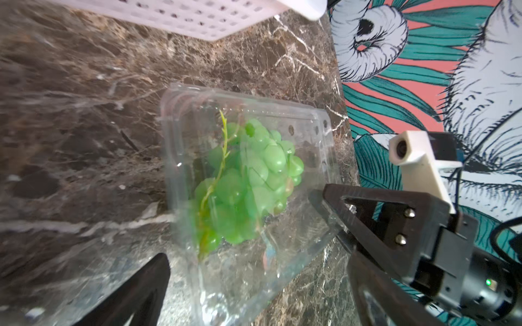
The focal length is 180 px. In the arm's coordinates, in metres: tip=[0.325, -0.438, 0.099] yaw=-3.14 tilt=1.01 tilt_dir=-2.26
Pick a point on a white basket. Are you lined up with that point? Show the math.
White basket: at (205, 19)
Spot straight below the gripper: (189, 242)
Error right in the picture ≈ -0.022 m (measured in the arm's xy plane; from this camera angle, the point appears right of the landing spot)
Error up in the picture ≈ 0.157 m
Picture right, in the arm's axes = (cos(yaw), sin(yaw)) = (cos(-3.14), sin(-3.14)) = (-1.000, -0.002)
Picture up, in the arm's axes = (-sin(yaw), cos(yaw)) = (0.002, -1.000)
Move = error right × picture right + error up × picture up = -0.022 × (-1.000, -0.002) + 0.157 × (0.002, -1.000) = (0.022, -0.157) m
Target = tip + move = (0.325, -0.438) + (0.022, -0.157) = (0.347, -0.595) m
Distance to move = √(0.022² + (-0.157)²) = 0.159 m
Lined up (within 0.02 m)? 0.159 ≥ 0.02, so no
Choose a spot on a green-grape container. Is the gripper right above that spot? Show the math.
Green-grape container: at (240, 274)
Spot straight below the gripper: (189, 242)
Error right in the picture ≈ 0.055 m
Error up in the picture ≈ -0.034 m
Picture right, in the arm's axes = (cos(yaw), sin(yaw)) = (cos(-3.14), sin(-3.14)) = (-1.000, -0.002)
Picture up, in the arm's axes = (-sin(yaw), cos(yaw)) = (0.002, -1.000)
Move = error right × picture right + error up × picture up = 0.055 × (-1.000, -0.002) + (-0.034) × (0.002, -1.000) = (-0.055, 0.034) m
Target = tip + move = (0.325, -0.438) + (-0.055, 0.034) = (0.270, -0.404) m
Distance to move = √((-0.055)² + 0.034²) = 0.065 m
Lined up (within 0.02 m)? 0.065 ≥ 0.02, so no
